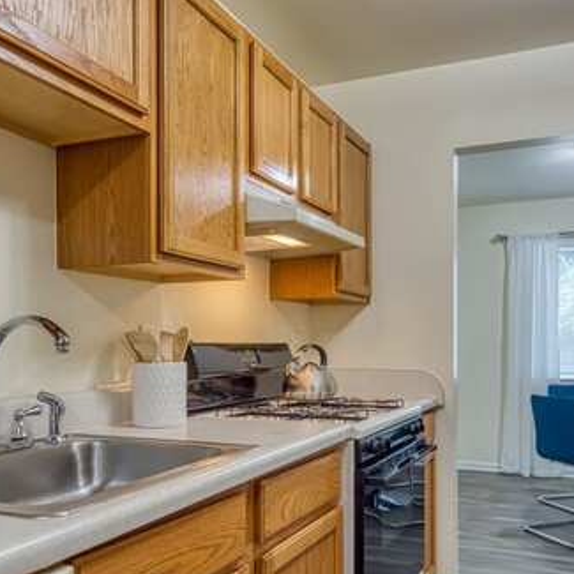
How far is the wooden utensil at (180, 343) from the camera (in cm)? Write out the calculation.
Edges: (182, 326), (181, 361)
True span ≈ 9.6 cm
Span in the image = sqrt((182 - 181)^2 + (361 - 326)^2) = 35 px
Focal length ≈ 650 px
Depth = focal length * true span / span in the image = 650 * 9.6 / 35 = 178.3 cm
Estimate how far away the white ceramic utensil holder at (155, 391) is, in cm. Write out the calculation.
Edges: (159, 361), (159, 428)
True span ≈ 17.2 cm
Span in the image = 428 - 361 = 67 px
Depth = focal length * true span / span in the image = 650 * 17.2 / 67 = 166.9 cm
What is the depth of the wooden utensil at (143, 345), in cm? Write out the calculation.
Edges: (141, 327), (141, 363)
True span ≈ 9.8 cm
Span in the image = 363 - 327 = 36 px
Depth = focal length * true span / span in the image = 650 * 9.8 / 36 = 176.9 cm
